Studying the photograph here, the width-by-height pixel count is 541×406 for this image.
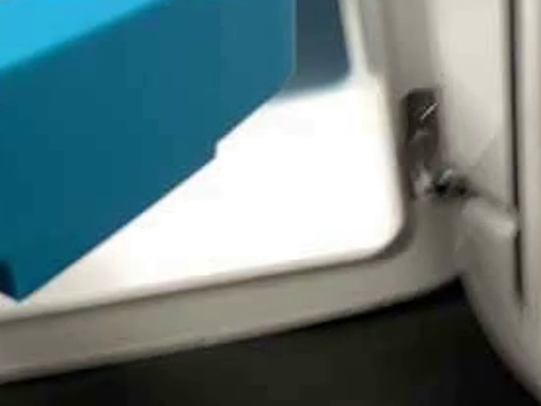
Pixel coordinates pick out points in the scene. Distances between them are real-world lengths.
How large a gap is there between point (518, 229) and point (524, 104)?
34 millimetres

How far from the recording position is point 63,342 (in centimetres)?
26.7

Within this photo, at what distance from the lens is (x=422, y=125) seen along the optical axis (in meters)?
0.22

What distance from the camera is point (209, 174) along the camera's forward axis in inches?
11.35

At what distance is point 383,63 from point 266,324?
91mm

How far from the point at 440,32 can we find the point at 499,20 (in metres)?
0.03

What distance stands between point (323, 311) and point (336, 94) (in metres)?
0.09

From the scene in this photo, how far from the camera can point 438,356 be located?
24.5 cm

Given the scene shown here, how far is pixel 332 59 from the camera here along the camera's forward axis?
325 mm

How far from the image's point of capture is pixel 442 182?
21.4 centimetres

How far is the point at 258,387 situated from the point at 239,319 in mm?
21

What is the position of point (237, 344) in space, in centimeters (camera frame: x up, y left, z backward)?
(-4.2, 1.0, -26.5)

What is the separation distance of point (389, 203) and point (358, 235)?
0.01m

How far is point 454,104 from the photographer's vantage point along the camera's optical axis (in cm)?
20.4

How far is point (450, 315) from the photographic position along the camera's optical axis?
0.26 m

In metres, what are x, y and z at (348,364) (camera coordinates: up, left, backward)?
(-0.045, -0.022, -0.250)

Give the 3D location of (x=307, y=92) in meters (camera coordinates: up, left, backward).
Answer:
(0.041, -0.014, -0.311)

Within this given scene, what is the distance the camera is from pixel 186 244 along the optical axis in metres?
0.26
